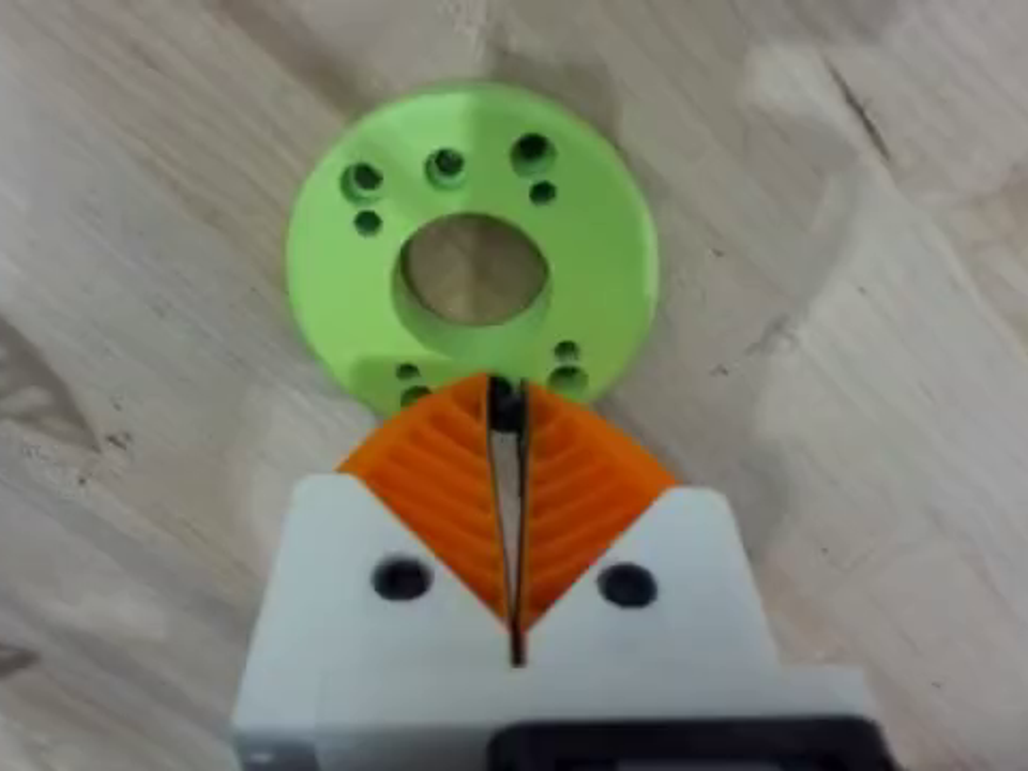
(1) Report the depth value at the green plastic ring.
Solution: 173 mm
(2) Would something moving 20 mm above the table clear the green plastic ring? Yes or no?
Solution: no
